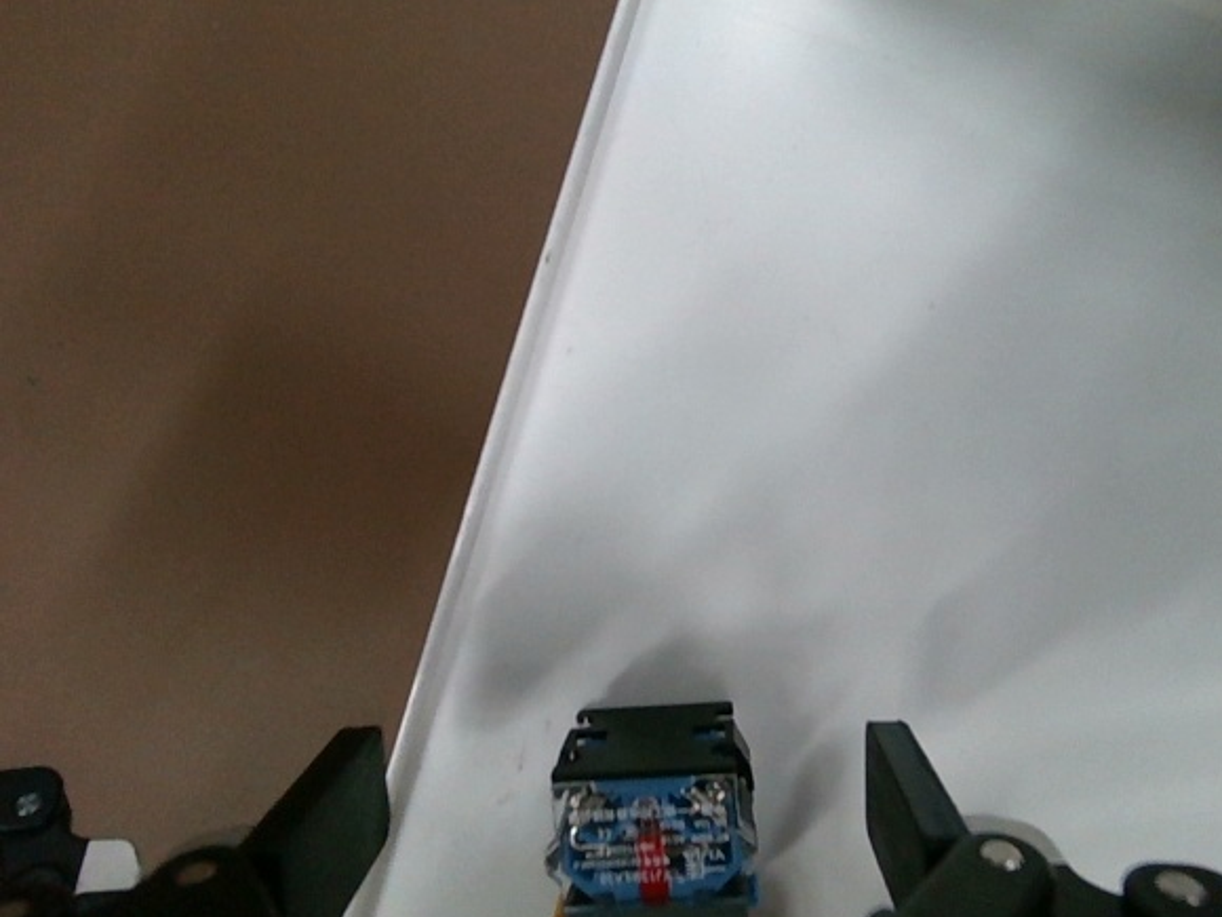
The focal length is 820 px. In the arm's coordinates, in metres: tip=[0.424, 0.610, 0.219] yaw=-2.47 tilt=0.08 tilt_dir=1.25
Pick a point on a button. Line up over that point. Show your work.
Button: pixel (647, 814)
Where the gripper would land: (673, 538)
Gap right in the image ≈ 0.000 m
Gap up in the image ≈ -0.043 m
Image right, in the arm's axes = (cos(yaw), sin(yaw)) = (cos(-2.47), sin(-2.47)) = (-0.783, -0.622)
Image up, in the arm's axes = (-sin(yaw), cos(yaw)) = (0.622, -0.783)
Move = gap right × image right + gap up × image up = 0.000 × (-0.783, -0.622) + (-0.043) × (0.622, -0.783) = (-0.027, 0.034) m
Goal = tip + move = (0.424, 0.610) + (-0.027, 0.034) = (0.397, 0.644) m
Length of the move = √((-0.027)² + 0.034²) = 0.043 m
Lined up to begin with (within 0.02 m)? 0.043 ≥ 0.02, so no
